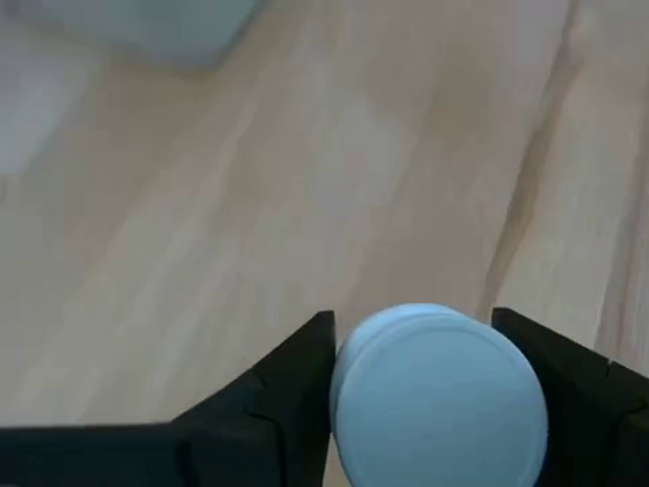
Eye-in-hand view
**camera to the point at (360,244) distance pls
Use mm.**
183

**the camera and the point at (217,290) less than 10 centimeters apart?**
nope

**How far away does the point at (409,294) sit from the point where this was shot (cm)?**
17.7

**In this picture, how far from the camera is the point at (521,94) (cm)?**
20.7

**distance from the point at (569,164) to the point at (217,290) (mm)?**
168

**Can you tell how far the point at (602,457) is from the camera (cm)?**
5.8

